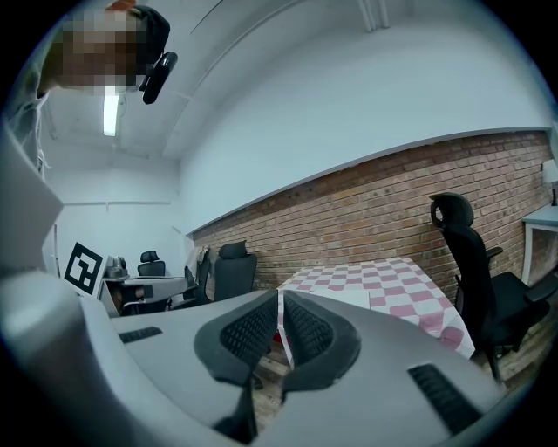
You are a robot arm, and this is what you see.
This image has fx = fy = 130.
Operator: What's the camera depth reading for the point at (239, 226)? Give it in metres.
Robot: 1.52 m
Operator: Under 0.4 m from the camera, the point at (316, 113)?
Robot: No
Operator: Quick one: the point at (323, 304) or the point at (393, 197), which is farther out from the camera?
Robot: The point at (393, 197)
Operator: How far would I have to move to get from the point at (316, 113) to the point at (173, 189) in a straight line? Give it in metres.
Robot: 2.96 m
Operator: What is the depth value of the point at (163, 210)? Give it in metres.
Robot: 2.11 m
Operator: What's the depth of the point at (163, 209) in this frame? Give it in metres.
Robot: 2.12 m
